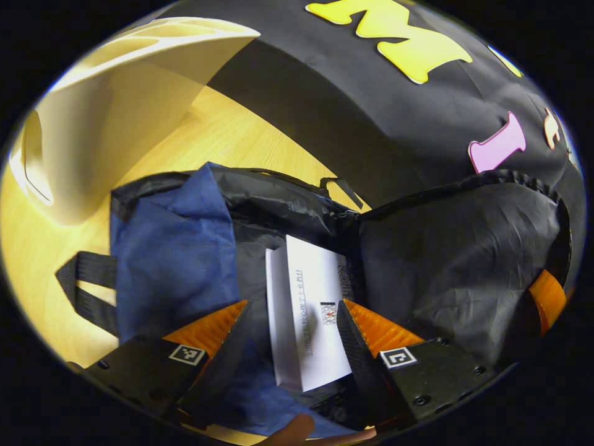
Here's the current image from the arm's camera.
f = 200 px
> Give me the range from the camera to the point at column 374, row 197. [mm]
Approx. 527 mm
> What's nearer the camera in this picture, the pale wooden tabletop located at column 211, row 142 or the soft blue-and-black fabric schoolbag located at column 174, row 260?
The soft blue-and-black fabric schoolbag
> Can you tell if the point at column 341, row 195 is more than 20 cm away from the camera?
Yes
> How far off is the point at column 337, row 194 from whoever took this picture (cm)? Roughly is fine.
Approx. 45 cm
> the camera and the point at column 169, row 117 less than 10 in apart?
Yes
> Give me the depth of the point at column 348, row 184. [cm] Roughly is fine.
Approx. 51 cm
